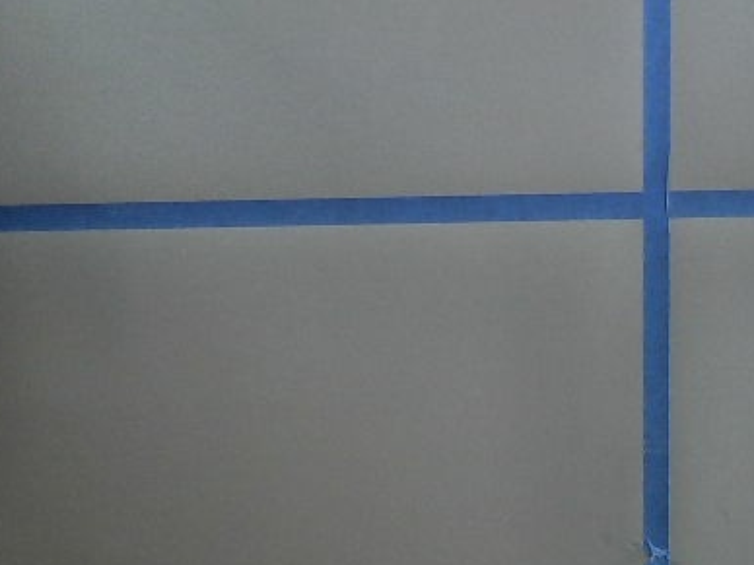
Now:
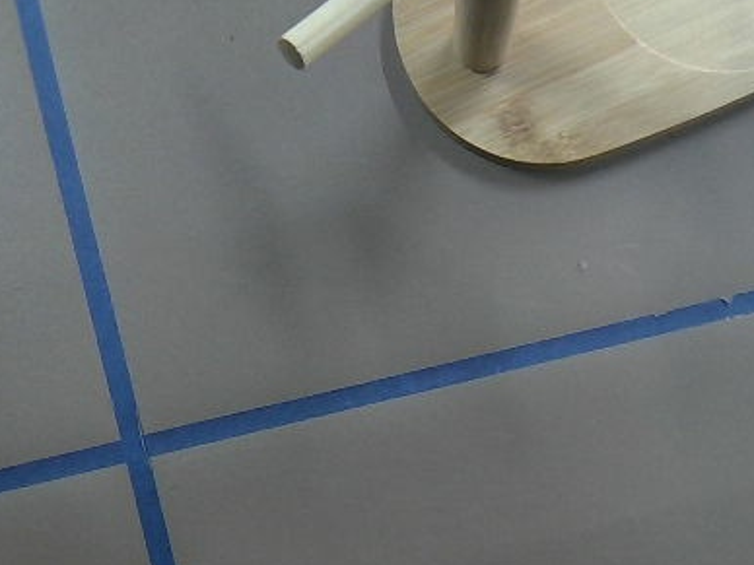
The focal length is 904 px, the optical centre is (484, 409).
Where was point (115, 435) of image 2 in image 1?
[639, 185]
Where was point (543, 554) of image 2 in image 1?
out of view
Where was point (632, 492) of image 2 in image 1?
out of view
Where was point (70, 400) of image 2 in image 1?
[599, 134]
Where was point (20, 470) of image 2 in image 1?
[526, 201]
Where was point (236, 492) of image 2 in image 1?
out of view
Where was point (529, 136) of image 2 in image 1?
out of view
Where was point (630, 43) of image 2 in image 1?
out of view
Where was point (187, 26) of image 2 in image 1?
out of view
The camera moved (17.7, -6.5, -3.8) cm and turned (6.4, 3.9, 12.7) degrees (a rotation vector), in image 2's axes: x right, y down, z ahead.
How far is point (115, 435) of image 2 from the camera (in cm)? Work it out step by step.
Match in image 1: (639, 185)
Lens distortion: small
Without the rotation = (639, 185) rotated by (-6.4, -3.9, -12.7) degrees = (534, 269)
Parallax in x = 534 - 115 = 419 px
Pixels from centre = 534 - 484 = 50 px
Depth = (focal length * move right - pixels from centre * move ahead) / parallax = (904 * 17.7 - 50 * (-3.8)) / 419 = (16000.8 - (-190)) / 419 = 16190.8 / 419 = 38.6 cm
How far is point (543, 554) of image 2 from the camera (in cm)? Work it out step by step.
Match in image 1: out of view, so can't triangulate
Depth by eye ≈ 39.8 cm
